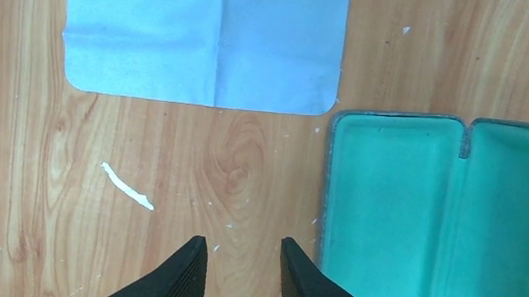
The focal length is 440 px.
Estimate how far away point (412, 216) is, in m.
0.24
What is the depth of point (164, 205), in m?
0.23
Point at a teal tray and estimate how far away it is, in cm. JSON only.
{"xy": [461, 202], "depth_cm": 22.2}
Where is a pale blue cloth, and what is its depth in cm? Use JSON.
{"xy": [207, 23], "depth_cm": 21.3}
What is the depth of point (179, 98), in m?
0.22
